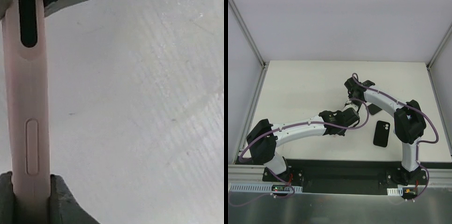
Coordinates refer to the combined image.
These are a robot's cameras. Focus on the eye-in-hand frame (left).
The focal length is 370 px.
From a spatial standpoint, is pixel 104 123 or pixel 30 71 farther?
pixel 104 123

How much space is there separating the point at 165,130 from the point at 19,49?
0.469 ft

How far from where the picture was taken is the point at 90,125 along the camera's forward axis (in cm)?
23.1

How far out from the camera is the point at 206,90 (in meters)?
0.23

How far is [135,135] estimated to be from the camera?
0.23 meters

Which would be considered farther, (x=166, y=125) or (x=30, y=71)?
(x=166, y=125)

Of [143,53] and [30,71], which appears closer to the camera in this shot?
[30,71]

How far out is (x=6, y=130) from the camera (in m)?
0.23

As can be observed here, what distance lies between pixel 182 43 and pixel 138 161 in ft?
0.24

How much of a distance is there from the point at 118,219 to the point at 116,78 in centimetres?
9.5

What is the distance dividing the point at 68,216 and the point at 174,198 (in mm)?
159

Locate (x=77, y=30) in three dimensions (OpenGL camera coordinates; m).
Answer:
(-0.020, 0.047, -0.217)

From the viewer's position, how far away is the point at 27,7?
105 millimetres

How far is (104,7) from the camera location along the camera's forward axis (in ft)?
0.70

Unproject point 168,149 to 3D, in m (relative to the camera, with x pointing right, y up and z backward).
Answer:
(0.034, -0.023, -0.236)

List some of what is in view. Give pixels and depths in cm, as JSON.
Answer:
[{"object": "pink phone case", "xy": [31, 124], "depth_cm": 10.9}]

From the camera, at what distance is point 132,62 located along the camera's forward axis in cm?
22.2

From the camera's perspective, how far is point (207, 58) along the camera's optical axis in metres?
0.22
